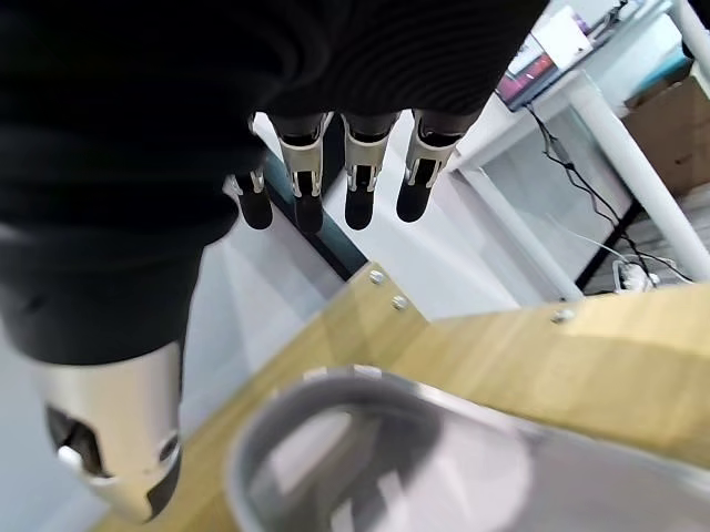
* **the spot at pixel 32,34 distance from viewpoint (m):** 0.038
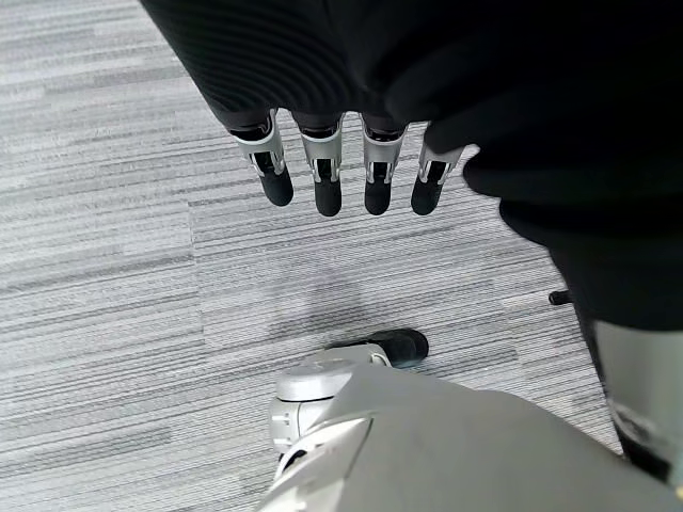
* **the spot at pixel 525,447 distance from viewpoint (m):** 0.102
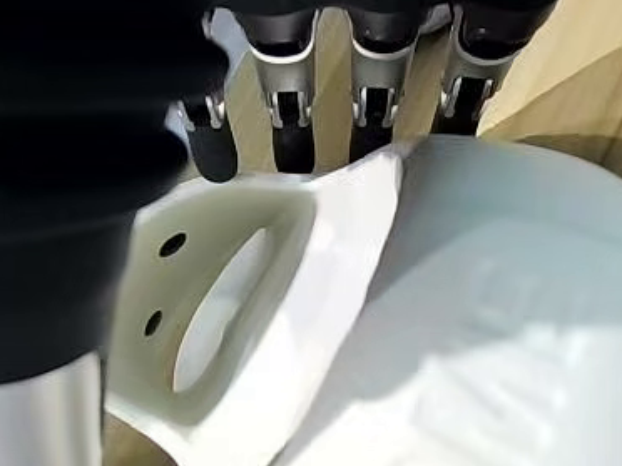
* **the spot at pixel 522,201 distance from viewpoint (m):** 0.106
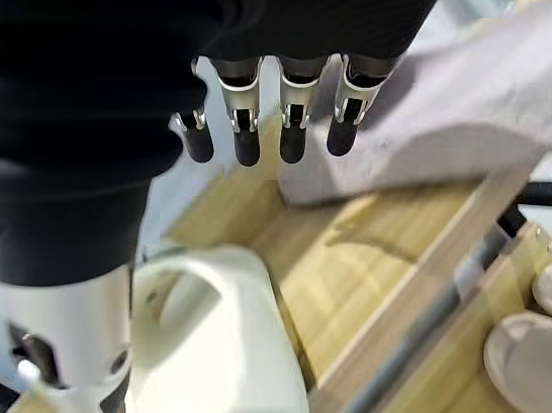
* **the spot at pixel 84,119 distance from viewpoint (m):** 0.050
